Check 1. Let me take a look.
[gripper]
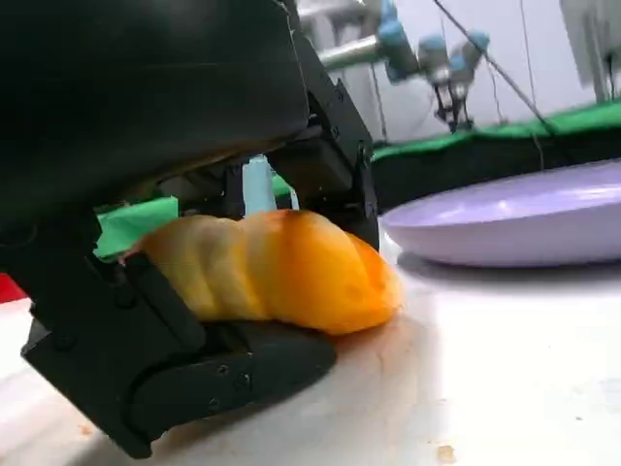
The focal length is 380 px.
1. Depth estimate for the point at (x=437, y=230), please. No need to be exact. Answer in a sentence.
Looking through the camera, the point at (x=437, y=230) is about 18 centimetres away.
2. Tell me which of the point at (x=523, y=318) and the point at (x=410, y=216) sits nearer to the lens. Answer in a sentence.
Comparing the point at (x=523, y=318) and the point at (x=410, y=216), the smaller distance from the camera belongs to the point at (x=523, y=318).
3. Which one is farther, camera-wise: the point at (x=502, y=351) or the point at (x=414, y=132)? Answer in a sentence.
Between the point at (x=502, y=351) and the point at (x=414, y=132), the greater distance from the camera belongs to the point at (x=414, y=132).
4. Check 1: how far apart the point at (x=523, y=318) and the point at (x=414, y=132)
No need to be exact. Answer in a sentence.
The distance separating the point at (x=523, y=318) and the point at (x=414, y=132) is roughly 153 centimetres.
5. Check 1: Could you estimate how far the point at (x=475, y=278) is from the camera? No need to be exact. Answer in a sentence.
The camera sees the point at (x=475, y=278) at a depth of 17 centimetres.
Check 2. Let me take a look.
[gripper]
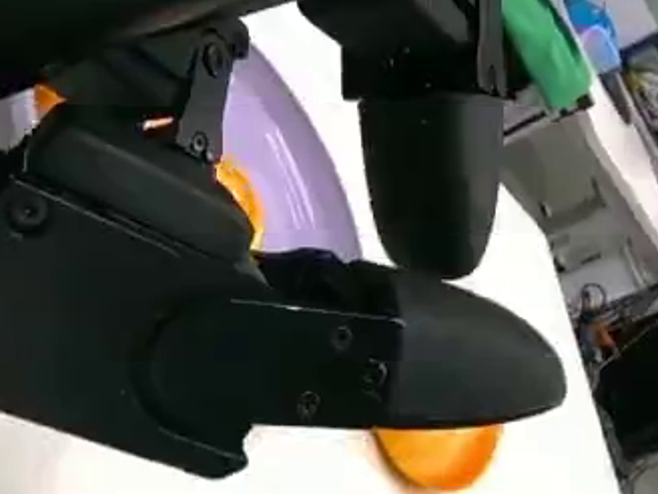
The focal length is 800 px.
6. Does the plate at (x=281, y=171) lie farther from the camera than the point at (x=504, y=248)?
no
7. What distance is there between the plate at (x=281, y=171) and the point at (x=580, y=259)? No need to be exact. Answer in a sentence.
The direct distance between the plate at (x=281, y=171) and the point at (x=580, y=259) works out to 216 centimetres.
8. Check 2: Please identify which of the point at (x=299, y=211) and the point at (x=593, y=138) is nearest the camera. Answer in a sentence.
The point at (x=299, y=211) and the point at (x=593, y=138) differ in depth, and the closer of them is the point at (x=299, y=211).
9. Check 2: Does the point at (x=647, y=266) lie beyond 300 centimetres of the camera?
no
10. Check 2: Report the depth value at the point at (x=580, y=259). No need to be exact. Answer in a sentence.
Relative to the camera, the point at (x=580, y=259) sits at a depth of 241 centimetres.
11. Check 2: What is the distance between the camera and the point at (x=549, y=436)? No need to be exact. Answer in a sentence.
The point at (x=549, y=436) appears at a camera distance of 60 centimetres.
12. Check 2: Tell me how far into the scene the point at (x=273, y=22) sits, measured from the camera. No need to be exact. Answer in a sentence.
Looking through the camera, the point at (x=273, y=22) is about 51 centimetres away.
